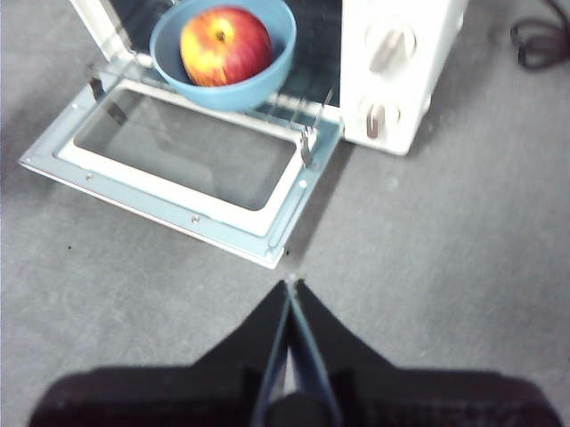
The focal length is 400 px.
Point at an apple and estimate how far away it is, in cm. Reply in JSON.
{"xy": [224, 42], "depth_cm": 31.5}
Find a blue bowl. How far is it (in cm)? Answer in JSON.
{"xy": [238, 97], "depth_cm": 31.5}
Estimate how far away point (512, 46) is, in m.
0.49
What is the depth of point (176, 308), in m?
0.37
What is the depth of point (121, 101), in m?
0.50
